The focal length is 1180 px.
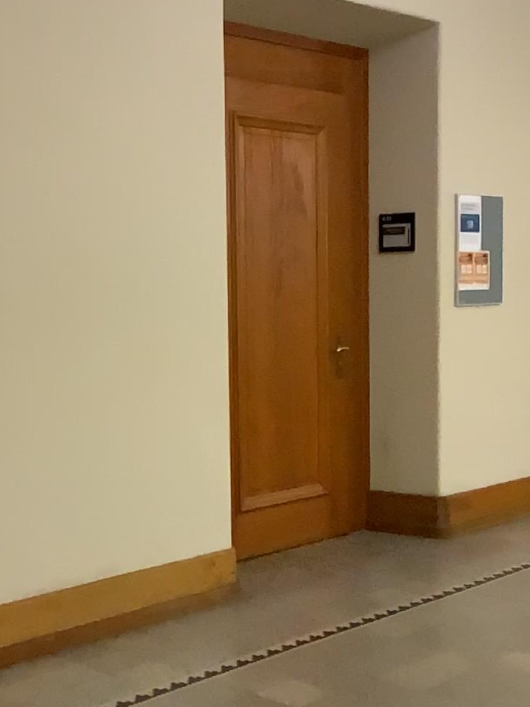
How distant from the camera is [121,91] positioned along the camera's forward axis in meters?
4.68

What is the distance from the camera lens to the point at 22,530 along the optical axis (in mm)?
4374

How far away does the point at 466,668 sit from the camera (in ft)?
13.5

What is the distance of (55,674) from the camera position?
13.4 ft

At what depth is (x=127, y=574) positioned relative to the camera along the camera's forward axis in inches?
187

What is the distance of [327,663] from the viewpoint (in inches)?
164
